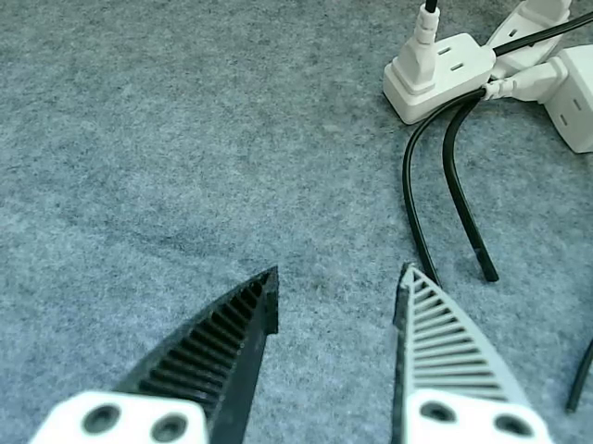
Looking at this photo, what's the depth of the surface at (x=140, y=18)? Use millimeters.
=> about 273 mm
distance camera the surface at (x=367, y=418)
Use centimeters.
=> about 16.1 cm
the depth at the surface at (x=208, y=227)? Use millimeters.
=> about 200 mm
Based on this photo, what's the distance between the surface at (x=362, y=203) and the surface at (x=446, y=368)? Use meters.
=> about 0.124 m
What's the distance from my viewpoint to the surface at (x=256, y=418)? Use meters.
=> about 0.162 m
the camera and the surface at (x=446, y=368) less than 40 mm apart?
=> nope
